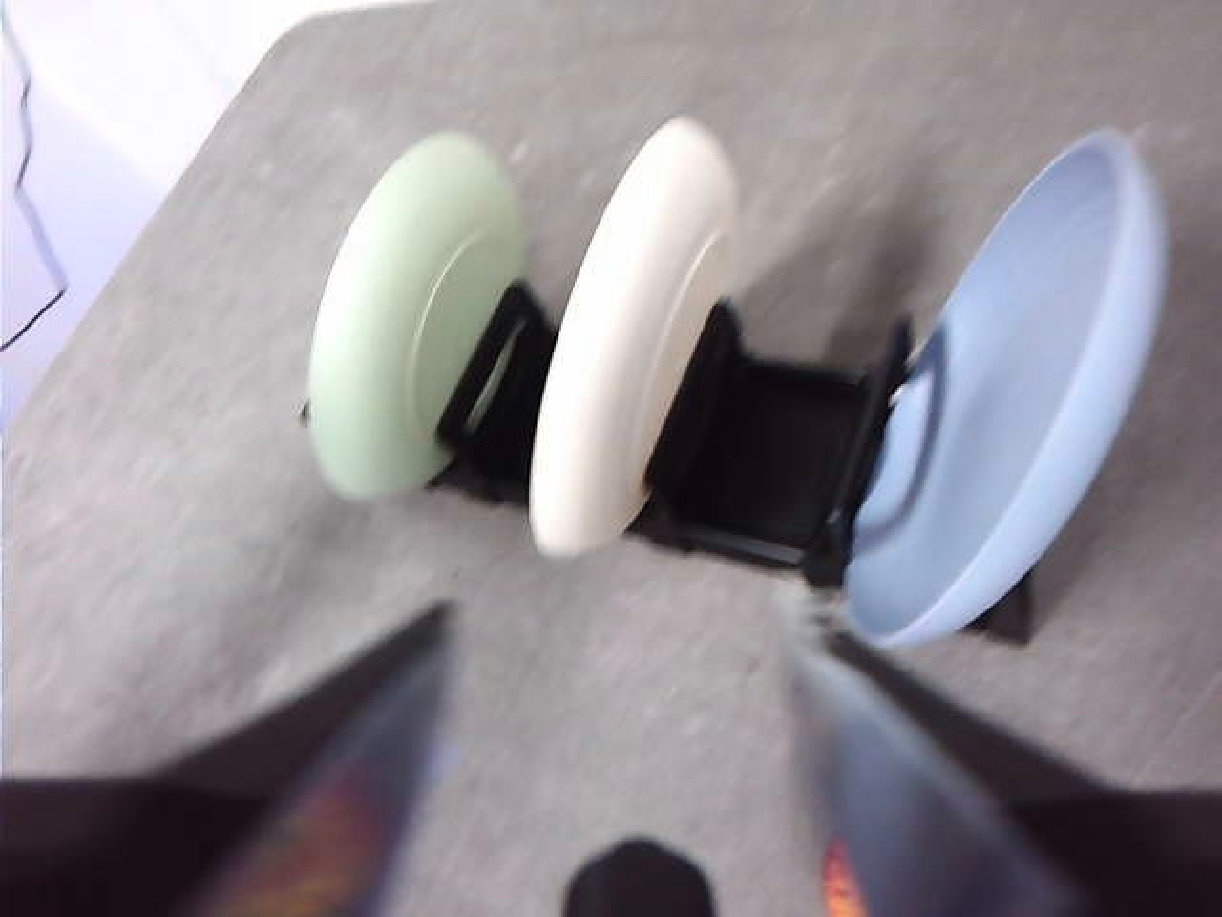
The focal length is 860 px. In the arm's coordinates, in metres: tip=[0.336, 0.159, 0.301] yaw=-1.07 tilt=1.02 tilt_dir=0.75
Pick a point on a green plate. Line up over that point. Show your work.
Green plate: pixel (430, 256)
Going straight down, the gripper lands at: (873, 889)
Gap right in the image ≈ -0.147 m
Gap up in the image ≈ 0.257 m
Image right, in the arm's axes = (cos(yaw), sin(yaw)) = (cos(-1.07), sin(-1.07)) = (0.480, -0.877)
Image up, in the arm's axes = (-sin(yaw), cos(yaw)) = (0.877, 0.480)
Move = gap right × image right + gap up × image up = -0.147 × (0.480, -0.877) + 0.257 × (0.877, 0.480) = (0.155, 0.252) m
New position = tip + move = (0.336, 0.159) + (0.155, 0.252) = (0.491, 0.411) m
Distance to move = √(0.155² + 0.252²) = 0.296 m
Lined up already (within 0.02 m)? 0.296 ≥ 0.02, so no
